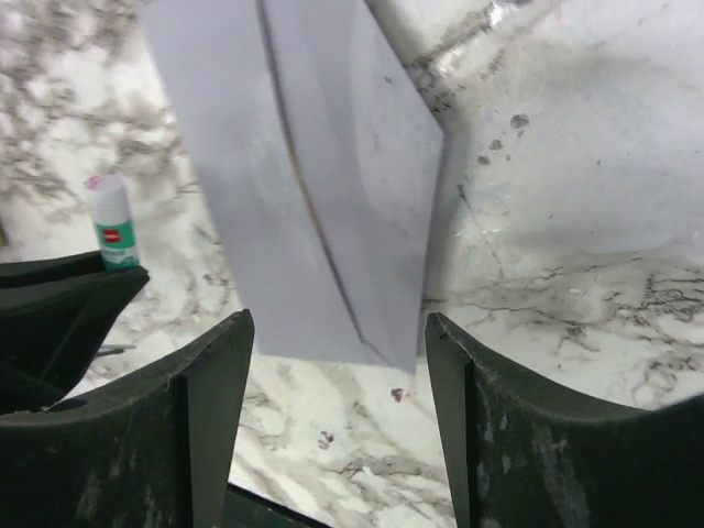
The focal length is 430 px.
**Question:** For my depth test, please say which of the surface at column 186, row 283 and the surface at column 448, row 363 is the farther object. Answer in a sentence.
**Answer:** When the surface at column 186, row 283 and the surface at column 448, row 363 are compared by camera distance, the farther is the surface at column 186, row 283.

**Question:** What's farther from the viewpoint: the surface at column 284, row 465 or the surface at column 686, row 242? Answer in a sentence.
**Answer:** Of the surface at column 284, row 465 and the surface at column 686, row 242, the one farther from the camera is the surface at column 284, row 465.

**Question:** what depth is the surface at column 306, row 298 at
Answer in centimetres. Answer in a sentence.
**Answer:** From where the picture was taken, the surface at column 306, row 298 is about 25.4 cm away.

